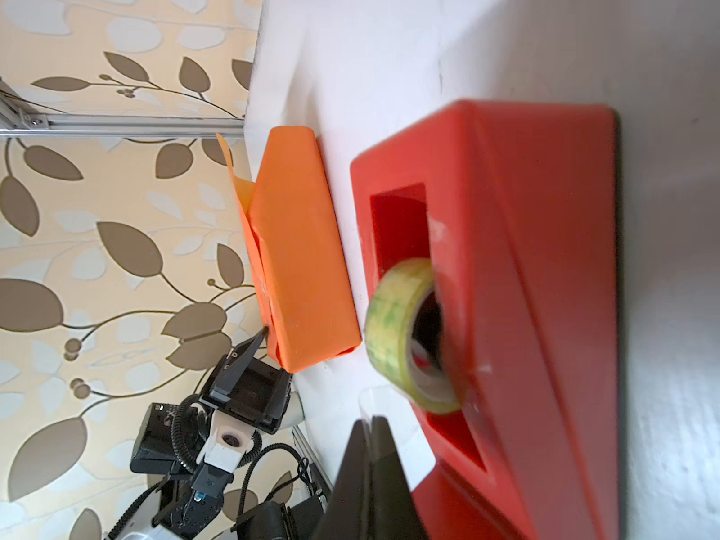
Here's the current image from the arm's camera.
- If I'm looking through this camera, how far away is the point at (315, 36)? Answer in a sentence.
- From where the picture was taken, the point at (315, 36) is about 27.1 cm away.
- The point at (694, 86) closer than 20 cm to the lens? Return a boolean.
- True
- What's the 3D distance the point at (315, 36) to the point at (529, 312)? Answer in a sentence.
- Between the point at (315, 36) and the point at (529, 312), the distance is 29.7 cm.
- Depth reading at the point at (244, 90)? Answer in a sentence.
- From where the picture was taken, the point at (244, 90) is about 65.7 cm away.
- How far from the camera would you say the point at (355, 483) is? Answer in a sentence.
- The point at (355, 483) has a depth from the camera of 7.0 cm.
